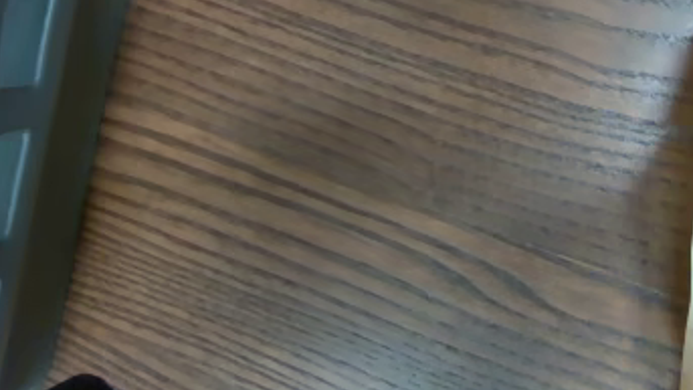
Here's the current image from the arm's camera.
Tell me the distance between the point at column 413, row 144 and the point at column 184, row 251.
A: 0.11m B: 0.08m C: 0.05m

B: 0.08m

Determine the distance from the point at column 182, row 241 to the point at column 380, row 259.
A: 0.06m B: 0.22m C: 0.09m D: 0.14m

A: 0.06m

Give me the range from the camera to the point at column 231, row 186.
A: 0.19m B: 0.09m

A: 0.19m

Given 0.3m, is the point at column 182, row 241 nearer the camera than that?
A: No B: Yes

B: Yes

